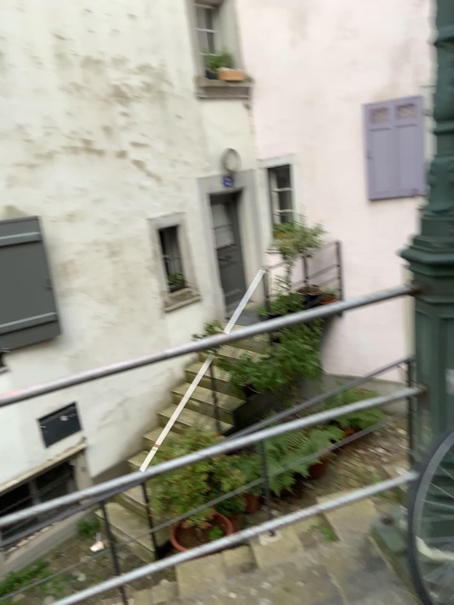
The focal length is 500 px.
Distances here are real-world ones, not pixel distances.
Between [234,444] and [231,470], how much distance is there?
122 inches

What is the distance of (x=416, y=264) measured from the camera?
1354mm

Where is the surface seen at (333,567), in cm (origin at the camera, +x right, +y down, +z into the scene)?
(36, 90, 169)

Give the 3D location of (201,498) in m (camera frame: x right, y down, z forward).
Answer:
(-0.23, 1.66, 4.20)

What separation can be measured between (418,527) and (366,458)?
237cm

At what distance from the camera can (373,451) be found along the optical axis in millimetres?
4059

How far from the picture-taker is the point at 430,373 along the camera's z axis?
145 cm

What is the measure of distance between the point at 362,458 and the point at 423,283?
116 inches

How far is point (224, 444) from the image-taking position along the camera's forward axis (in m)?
1.63

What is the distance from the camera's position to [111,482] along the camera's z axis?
4.71 ft

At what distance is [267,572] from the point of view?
5.69 ft

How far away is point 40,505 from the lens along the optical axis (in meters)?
1.31

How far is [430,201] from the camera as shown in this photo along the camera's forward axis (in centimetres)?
134

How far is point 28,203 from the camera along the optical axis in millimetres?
4875

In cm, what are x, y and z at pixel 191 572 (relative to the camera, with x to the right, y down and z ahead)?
(-24, 181, 335)
